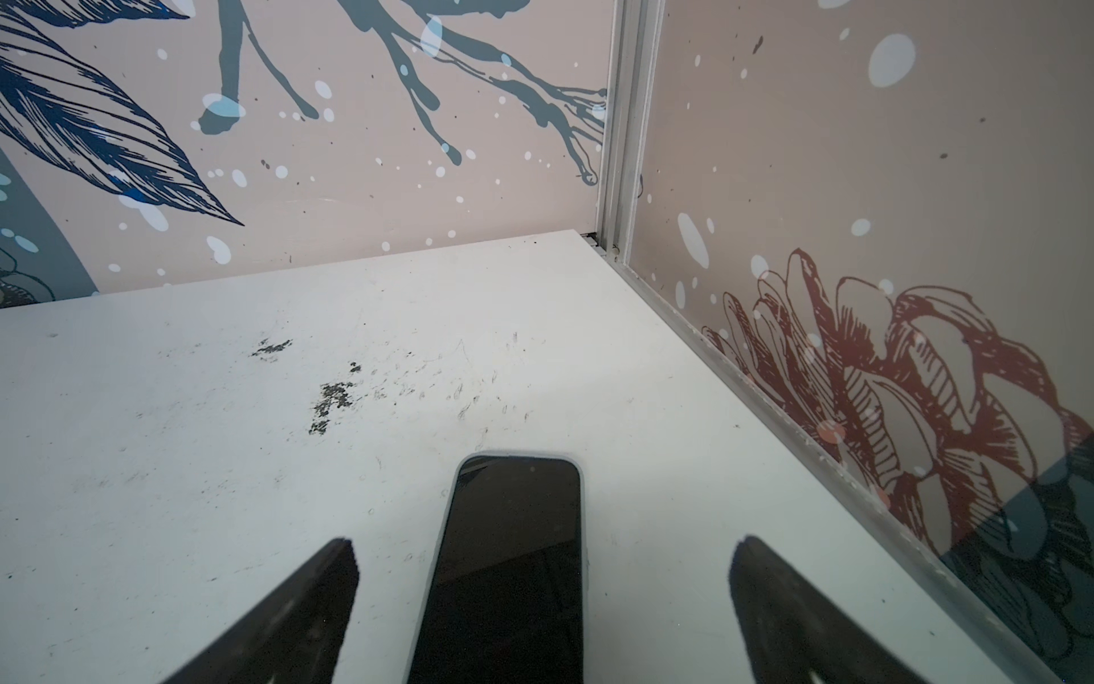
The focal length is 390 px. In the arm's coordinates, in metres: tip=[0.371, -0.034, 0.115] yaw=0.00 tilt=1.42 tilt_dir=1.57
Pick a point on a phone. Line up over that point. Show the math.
Phone: at (503, 611)
Going straight down, the gripper lands: below the image
Error right in the image ≈ -0.017 m
Error up in the image ≈ 0.025 m
Image right, in the arm's axes = (cos(yaw), sin(yaw)) = (cos(0.00), sin(0.00)) = (1.000, 0.000)
Image up, in the arm's axes = (-sin(yaw), cos(yaw)) = (0.000, 1.000)
Move = error right × image right + error up × image up = -0.017 × (1.000, 0.000) + 0.025 × (0.000, 1.000) = (-0.017, 0.025) m
Target = tip + move = (0.371, -0.034) + (-0.017, 0.025) = (0.354, -0.009) m
Length of the move = √((-0.017)² + 0.025²) = 0.030 m
Lined up before the move (within 0.02 m)? 0.030 ≥ 0.02, so no
